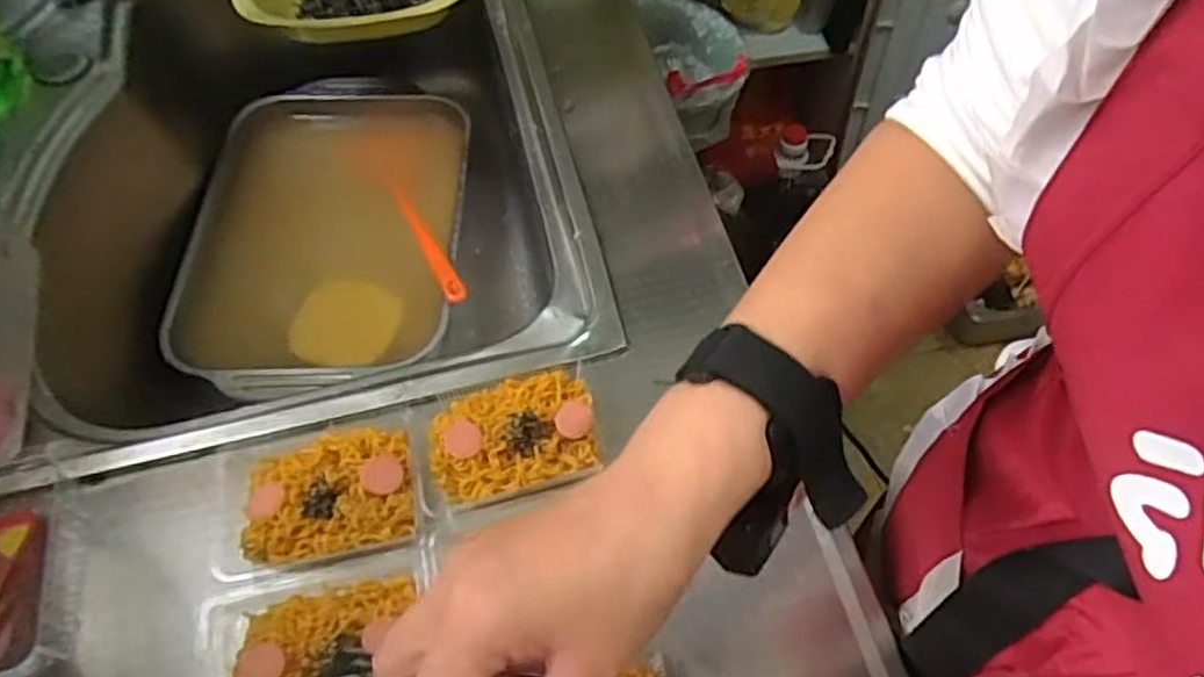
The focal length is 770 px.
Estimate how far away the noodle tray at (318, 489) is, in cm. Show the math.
Edges: (243, 499), (418, 499)
True span ≈ 10.4 cm
Span in the image = 418 - 243 = 175 px
Distance from the camera = focal length · true span / span in the image = 770 · 10.4 / 175 = 45.8 cm
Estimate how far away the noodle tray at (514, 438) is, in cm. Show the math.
Edges: (430, 460), (595, 416)
True span ≈ 10.6 cm
Span in the image = √((595 - 430)² + (460 - 416)²) = 171 px
Distance from the camera = focal length · true span / span in the image = 770 · 10.6 / 171 = 47.7 cm
